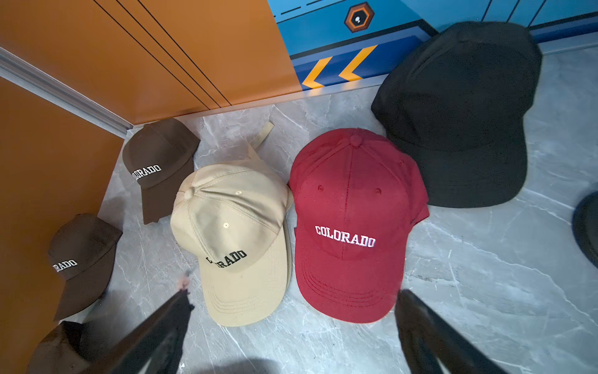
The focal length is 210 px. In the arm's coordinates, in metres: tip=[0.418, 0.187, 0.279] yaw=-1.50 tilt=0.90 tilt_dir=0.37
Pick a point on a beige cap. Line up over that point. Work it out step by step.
Beige cap: pixel (233, 201)
Going straight down, the gripper lands at: (348, 283)
Gap right in the image ≈ -0.152 m
Gap up in the image ≈ 0.104 m
Image right, in the arm's axes = (cos(yaw), sin(yaw)) = (cos(-1.50), sin(-1.50)) = (0.071, -0.997)
Image up, in the arm's axes = (-sin(yaw), cos(yaw)) = (0.997, 0.071)
Move = gap right · image right + gap up · image up = -0.152 · (0.071, -0.997) + 0.104 · (0.997, 0.071) = (0.093, 0.159) m
Goal = tip + move = (0.418, 0.187) + (0.093, 0.159) = (0.511, 0.346) m
Length of the move = √(0.093² + 0.159²) = 0.184 m
Lined up before the move (within 0.02 m)? 0.184 ≥ 0.02, so no
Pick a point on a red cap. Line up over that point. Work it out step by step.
Red cap: pixel (356, 183)
Going straight down, the gripper lands at: (348, 283)
Gap right in the image ≈ 0.028 m
Gap up in the image ≈ 0.105 m
Image right, in the arm's axes = (cos(yaw), sin(yaw)) = (cos(-1.50), sin(-1.50)) = (0.071, -0.997)
Image up, in the arm's axes = (-sin(yaw), cos(yaw)) = (0.997, 0.071)
Move = gap right · image right + gap up · image up = 0.028 · (0.071, -0.997) + 0.105 · (0.997, 0.071) = (0.107, -0.020) m
Goal = tip + move = (0.418, 0.187) + (0.107, -0.020) = (0.525, 0.167) m
Length of the move = √(0.107² + (-0.020)²) = 0.109 m
Lined up before the move (within 0.02 m)? 0.109 ≥ 0.02, so no
